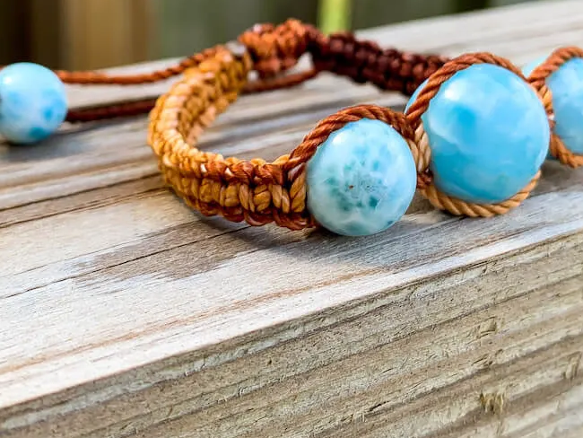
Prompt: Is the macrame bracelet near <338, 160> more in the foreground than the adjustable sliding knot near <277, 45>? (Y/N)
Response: Y

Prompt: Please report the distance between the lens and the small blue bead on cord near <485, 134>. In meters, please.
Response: 0.161 m

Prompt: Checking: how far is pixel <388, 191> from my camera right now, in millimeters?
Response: 157 mm

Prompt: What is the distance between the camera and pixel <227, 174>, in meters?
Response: 0.162 m

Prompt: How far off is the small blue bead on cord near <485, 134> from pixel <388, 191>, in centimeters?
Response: 1.3 cm

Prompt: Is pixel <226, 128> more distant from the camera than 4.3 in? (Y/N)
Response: Y

